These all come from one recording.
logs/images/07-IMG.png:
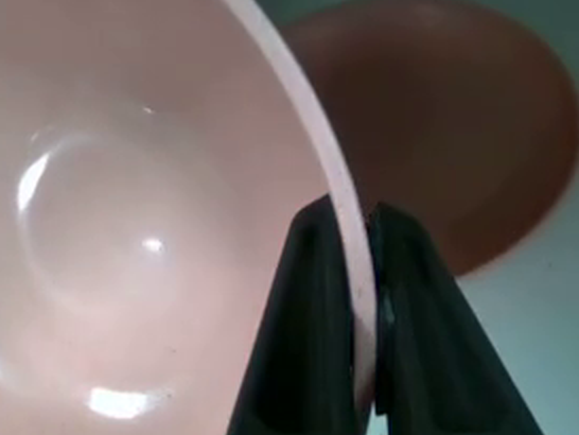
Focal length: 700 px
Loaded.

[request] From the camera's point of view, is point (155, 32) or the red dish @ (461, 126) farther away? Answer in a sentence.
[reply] The more distant is the red dish @ (461, 126).
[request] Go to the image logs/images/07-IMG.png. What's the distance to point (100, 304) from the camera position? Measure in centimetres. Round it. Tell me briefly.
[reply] 17cm or so.
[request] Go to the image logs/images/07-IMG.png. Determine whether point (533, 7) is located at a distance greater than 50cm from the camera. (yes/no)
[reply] No.
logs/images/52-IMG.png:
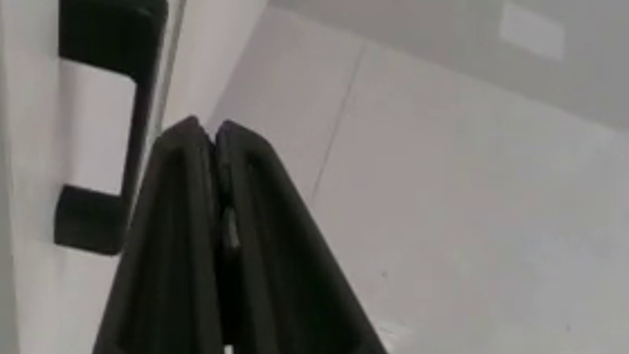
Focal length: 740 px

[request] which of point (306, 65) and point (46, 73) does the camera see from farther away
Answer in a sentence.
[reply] The farther one is point (306, 65).
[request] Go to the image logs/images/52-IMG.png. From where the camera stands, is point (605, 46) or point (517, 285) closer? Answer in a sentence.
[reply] Pretty sure it's point (517, 285).
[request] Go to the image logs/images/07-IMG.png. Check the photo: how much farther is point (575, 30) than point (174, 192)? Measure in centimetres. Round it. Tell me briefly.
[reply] Estimated 13cm.
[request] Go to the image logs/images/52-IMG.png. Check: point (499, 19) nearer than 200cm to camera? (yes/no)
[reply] Yes.
